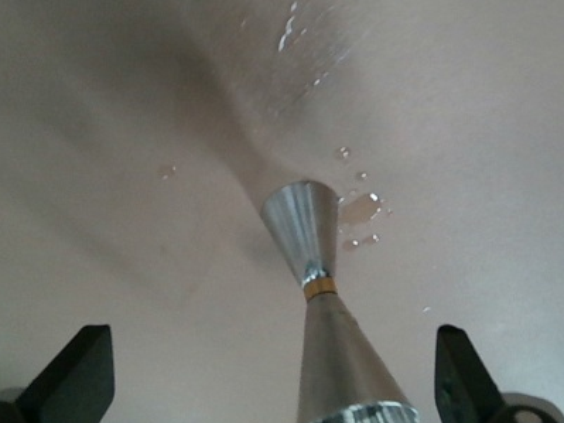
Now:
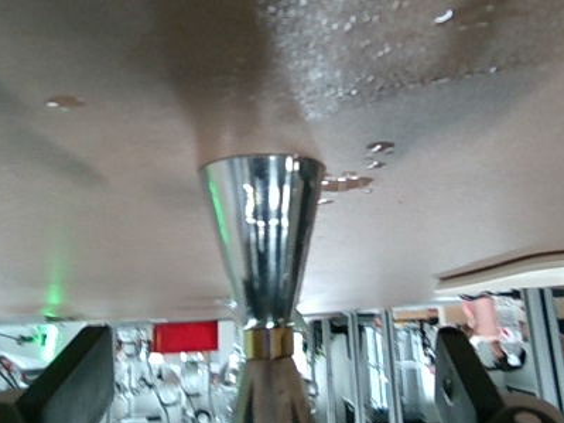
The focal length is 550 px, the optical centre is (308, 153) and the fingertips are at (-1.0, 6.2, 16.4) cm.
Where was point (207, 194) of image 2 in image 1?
[273, 234]
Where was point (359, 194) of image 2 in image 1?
[387, 219]
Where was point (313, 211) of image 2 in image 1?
[335, 221]
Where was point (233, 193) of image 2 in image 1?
[277, 216]
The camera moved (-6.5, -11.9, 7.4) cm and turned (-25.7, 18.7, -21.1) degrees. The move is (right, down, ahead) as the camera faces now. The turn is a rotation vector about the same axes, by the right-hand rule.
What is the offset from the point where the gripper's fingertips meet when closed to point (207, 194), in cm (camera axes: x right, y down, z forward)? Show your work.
In image 1: (273, 234)
Lens distortion: small
Without the rotation = (273, 234) rotated by (25.7, -18.7, 21.1) degrees = (95, -77)
Shift in y = -77 - 194 = -271 px
Pixels from centre = -77 - 153 = -230 px
Depth = (focal length * move down - pixels from centre * move ahead) / shift = (550 * (-11.9) - (-230) * 7.4) / (-271) = (-6545 - (-1702)) / (-271) = -4843 / (-271) = 17.9 cm
Right of the camera = (x - centre x) * depth / focal length = (207 - 308) * 17.9 / 550 = -3.3 cm
Down from the camera = (y - centre y) * depth / focal length = (194 - 153) * 17.9 / 550 = 1.3 cm
Offset = (right, down, depth) - fingertips = (-3.3, 1.3, 17.9) - (-1.0, 6.2, 16.4) = (-2.3, -4.9, 1.5) cm
Is that point where the fingertips would close? no
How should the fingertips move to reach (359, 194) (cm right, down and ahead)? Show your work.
In image 1: (387, 219)
Lens distortion: small
Without the rotation = (387, 219) rotated by (25.7, -18.7, 21.1) degrees = (224, -41)
Shift in y = -41 - 194 = -235 px
Pixels from centre = -41 - 153 = -194 px
Depth = (focal length * move down - pixels from centre * move ahead) / shift = (550 * (-11.9) - (-194) * 7.4) / (-235) = (-6545 - (-1435.6)) / (-235) = -5109.4 / (-235) = 21.7 cm
Right of the camera = (x - centre x) * depth / focal length = (359 - 308) * 21.7 / 550 = 2.0 cm
Down from the camera = (y - centre y) * depth / focal length = (194 - 153) * 21.7 / 550 = 1.6 cm
Offset = (right, down, depth) - fingertips = (2.0, 1.6, 21.7) - (-1.0, 6.2, 16.4) = (3.0, -4.6, 5.3) cm
Is that point where the fingertips would close? no
